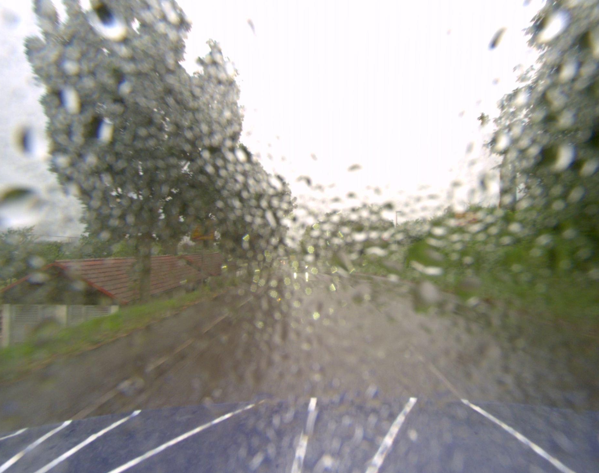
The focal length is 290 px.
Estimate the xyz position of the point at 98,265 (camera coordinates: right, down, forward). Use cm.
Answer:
(-1001, 150, 1522)

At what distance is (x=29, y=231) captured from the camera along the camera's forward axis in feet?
109

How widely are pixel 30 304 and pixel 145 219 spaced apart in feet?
31.8

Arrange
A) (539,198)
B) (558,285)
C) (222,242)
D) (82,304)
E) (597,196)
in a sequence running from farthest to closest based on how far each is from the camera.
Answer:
(222,242) > (82,304) > (539,198) > (558,285) > (597,196)

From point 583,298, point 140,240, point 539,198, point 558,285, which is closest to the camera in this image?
point 583,298

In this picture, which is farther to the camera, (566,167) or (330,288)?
(330,288)

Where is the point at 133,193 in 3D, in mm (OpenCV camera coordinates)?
(-4585, -1158, 8502)

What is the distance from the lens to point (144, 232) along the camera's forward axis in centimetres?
923

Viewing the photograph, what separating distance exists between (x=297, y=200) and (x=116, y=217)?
2358cm

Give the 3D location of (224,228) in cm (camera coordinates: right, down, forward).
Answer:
(-443, -42, 1792)

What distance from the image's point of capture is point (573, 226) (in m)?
6.40

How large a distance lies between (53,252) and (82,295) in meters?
30.0

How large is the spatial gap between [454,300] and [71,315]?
51.7 ft

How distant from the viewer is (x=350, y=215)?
208 feet

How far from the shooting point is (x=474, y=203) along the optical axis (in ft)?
105

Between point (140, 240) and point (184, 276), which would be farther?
point (184, 276)

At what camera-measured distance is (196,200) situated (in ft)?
30.3

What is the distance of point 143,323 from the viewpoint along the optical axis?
647 cm

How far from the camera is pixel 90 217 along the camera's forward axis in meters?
8.63

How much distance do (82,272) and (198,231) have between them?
6046 mm

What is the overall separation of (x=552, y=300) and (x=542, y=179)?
605 cm

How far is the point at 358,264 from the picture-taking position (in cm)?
3057

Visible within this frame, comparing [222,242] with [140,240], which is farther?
[222,242]
